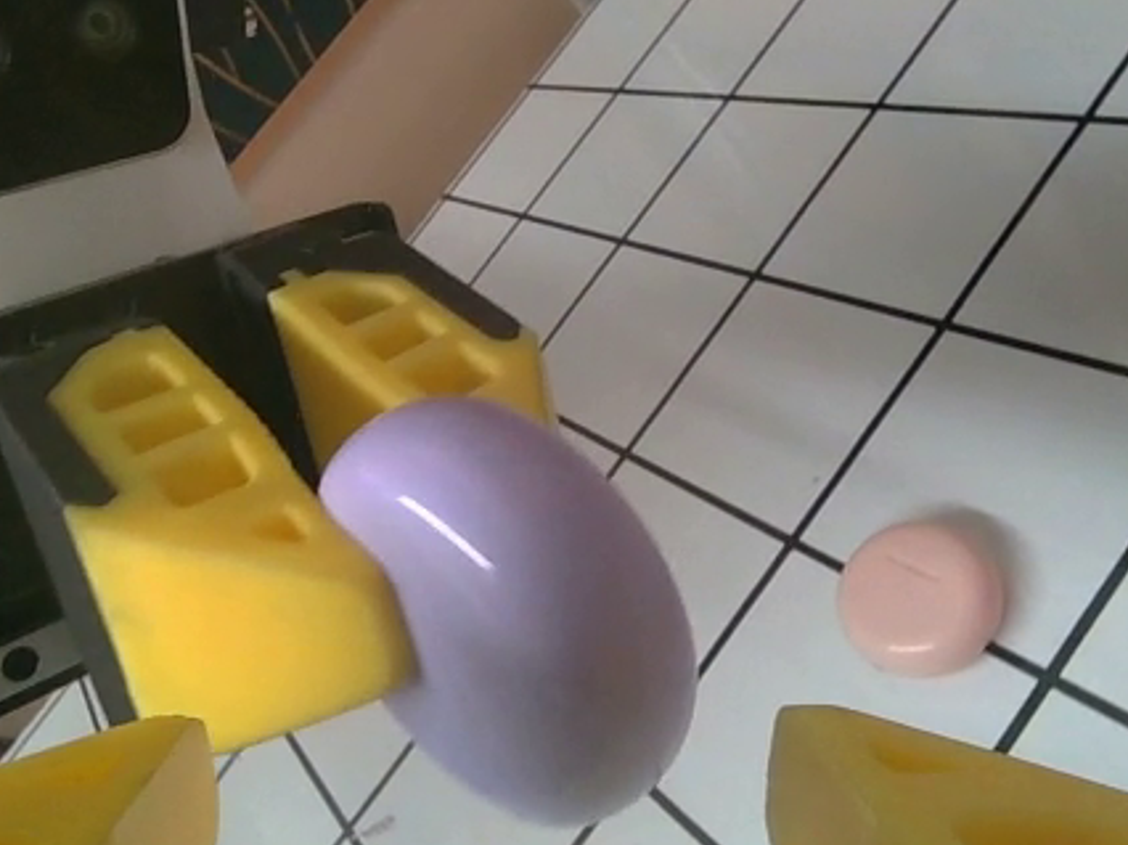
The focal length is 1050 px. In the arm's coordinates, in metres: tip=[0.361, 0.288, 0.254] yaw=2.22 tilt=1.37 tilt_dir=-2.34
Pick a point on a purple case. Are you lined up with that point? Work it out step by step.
Purple case: pixel (512, 597)
Where the gripper would land, going straight down: (585, 829)
Gap right in the picture ~ 0.006 m (measured parallel to the ground, though from here the point appears left of the landing spot)
Gap up in the picture ~ 0.014 m
Picture right, in the arm's axes = (cos(yaw), sin(yaw)) = (cos(2.22), sin(2.22)) = (-0.605, 0.797)
Picture up, in the arm's axes = (-sin(yaw), cos(yaw)) = (-0.797, -0.605)
Move = gap right * picture right + gap up * picture up = 0.006 * (-0.605, 0.797) + 0.014 * (-0.797, -0.605) = (-0.015, -0.004) m
Goal = tip + move = (0.361, 0.288) + (-0.015, -0.004) = (0.346, 0.284) m
Length of the move = sqrt((-0.015)**2 + (-0.004)**2) = 0.016 m
Lined up (within 0.02 m)? 0.016 < 0.02, so yes
